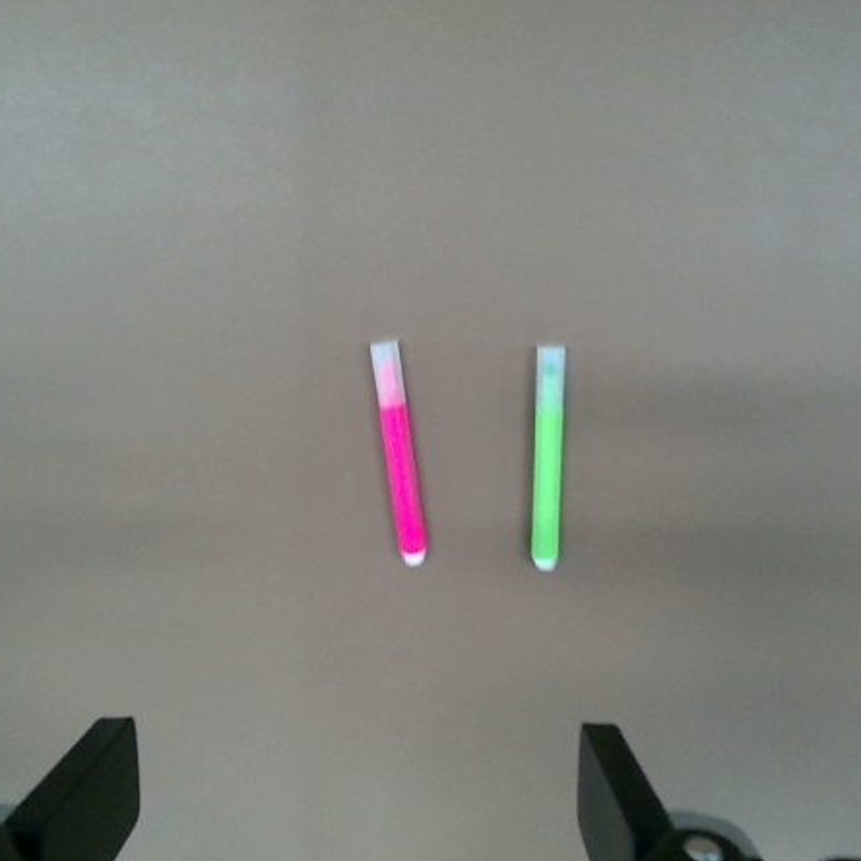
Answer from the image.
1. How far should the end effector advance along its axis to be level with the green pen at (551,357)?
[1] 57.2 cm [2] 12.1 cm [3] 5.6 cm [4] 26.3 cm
4
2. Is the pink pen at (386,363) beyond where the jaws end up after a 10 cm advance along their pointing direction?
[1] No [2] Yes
2
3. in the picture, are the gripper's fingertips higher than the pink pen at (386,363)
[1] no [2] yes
1
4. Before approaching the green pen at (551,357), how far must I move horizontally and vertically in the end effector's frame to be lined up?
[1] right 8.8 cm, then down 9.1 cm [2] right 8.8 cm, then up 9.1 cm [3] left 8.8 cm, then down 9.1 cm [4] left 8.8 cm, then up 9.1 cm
2
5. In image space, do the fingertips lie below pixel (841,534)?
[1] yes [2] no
1
